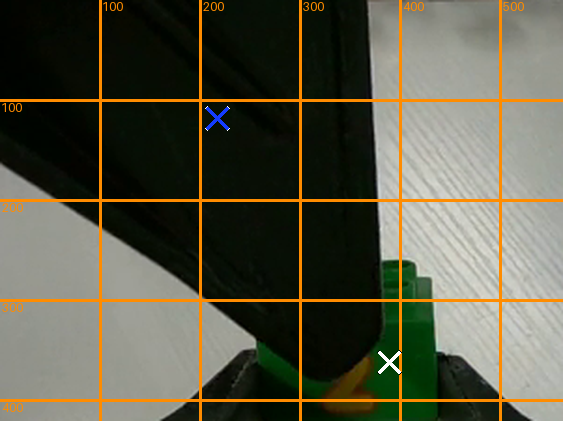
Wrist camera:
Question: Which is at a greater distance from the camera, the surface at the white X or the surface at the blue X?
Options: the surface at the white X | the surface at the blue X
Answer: the surface at the white X

